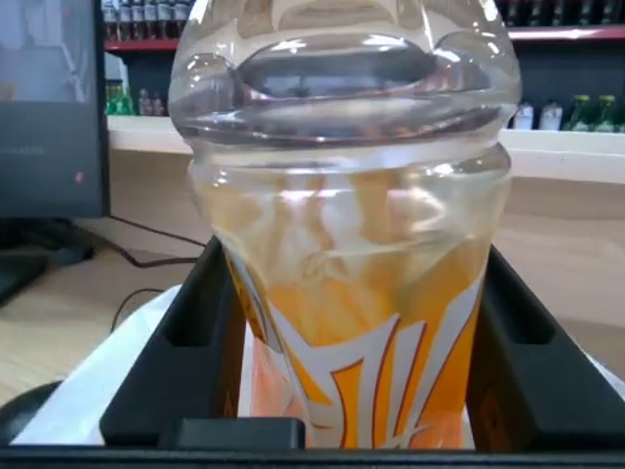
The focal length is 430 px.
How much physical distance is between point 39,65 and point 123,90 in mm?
1831

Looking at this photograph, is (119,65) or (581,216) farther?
(119,65)

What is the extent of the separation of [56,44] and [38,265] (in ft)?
0.858

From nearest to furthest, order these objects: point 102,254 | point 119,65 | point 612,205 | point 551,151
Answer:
point 551,151 → point 612,205 → point 102,254 → point 119,65

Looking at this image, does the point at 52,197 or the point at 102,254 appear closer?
the point at 52,197

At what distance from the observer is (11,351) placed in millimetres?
374

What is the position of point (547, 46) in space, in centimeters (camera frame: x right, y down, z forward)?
(90.6, -72.6, 162.3)

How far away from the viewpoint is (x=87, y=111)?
38.0cm

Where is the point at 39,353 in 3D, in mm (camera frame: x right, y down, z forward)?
(-240, 105, 372)

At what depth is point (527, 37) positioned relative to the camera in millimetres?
1522

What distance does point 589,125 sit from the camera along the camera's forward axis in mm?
1614

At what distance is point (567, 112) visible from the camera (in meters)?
1.742

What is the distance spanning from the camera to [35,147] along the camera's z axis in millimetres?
383

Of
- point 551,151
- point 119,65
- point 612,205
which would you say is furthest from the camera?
point 119,65

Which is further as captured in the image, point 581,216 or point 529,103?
point 529,103

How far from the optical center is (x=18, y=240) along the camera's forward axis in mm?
561

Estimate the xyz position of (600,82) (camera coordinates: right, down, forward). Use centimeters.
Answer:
(114.9, -60.5, 167.6)

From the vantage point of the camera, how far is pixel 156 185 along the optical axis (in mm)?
501

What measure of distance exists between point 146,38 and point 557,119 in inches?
67.73

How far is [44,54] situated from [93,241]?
0.855 ft

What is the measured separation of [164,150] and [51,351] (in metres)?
0.204

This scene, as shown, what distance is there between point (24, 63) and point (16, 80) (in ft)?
0.055

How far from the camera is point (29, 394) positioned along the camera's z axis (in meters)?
0.283
